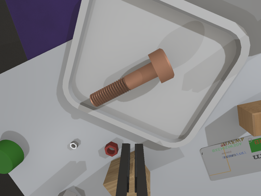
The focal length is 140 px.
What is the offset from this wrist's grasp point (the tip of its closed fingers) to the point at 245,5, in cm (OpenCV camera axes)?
(10.2, -12.9, 0.3)

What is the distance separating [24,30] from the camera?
0.520 ft

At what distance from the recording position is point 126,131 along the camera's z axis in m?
0.178

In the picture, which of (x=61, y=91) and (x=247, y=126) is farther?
(x=61, y=91)

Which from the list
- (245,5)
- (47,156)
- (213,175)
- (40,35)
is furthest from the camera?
(47,156)

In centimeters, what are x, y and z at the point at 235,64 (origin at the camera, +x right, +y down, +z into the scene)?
(9.9, -3.1, 12.9)

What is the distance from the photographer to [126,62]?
0.148 m

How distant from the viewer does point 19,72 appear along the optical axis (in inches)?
6.78

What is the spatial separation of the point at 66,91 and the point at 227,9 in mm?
183

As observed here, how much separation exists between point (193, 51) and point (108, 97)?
3.87 inches

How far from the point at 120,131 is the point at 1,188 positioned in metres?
1.800

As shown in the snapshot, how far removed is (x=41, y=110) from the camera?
7.30 inches

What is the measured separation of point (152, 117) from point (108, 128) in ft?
0.200

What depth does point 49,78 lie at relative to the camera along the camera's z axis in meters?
0.169

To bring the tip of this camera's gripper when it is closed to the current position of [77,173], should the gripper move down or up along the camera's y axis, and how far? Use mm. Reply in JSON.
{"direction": "down", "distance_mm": 72}

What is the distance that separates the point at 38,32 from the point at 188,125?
206 mm

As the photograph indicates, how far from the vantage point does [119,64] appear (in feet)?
0.492

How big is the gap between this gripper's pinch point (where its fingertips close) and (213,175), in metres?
0.135

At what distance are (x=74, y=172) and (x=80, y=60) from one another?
0.170 m

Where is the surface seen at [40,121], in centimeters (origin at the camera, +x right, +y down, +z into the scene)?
(-12.5, 3.2, 19.1)

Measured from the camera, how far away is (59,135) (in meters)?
0.194

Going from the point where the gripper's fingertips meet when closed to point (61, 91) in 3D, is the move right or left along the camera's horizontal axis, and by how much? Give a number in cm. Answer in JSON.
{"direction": "left", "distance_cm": 8.9}

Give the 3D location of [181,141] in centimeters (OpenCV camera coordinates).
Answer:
(6.0, 5.1, 16.0)

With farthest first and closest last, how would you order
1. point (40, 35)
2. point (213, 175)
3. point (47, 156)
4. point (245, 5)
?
point (47, 156) → point (213, 175) → point (40, 35) → point (245, 5)

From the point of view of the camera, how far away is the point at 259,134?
131 millimetres

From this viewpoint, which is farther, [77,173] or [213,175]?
[77,173]
